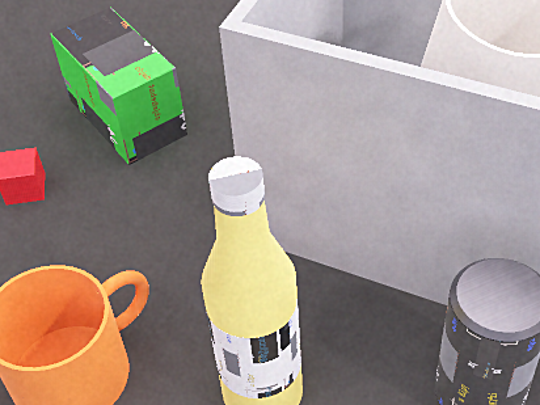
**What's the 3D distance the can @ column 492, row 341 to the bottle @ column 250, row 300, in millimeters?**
Just about 152 mm.

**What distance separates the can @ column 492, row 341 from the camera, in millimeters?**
About 551 mm.

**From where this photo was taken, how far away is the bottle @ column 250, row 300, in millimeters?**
About 542 mm from the camera.

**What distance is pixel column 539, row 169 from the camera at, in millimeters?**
Looks like 570 mm.

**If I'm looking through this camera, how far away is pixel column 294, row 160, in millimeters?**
That's 671 mm.

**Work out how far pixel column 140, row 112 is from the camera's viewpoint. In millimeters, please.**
About 807 mm from the camera.

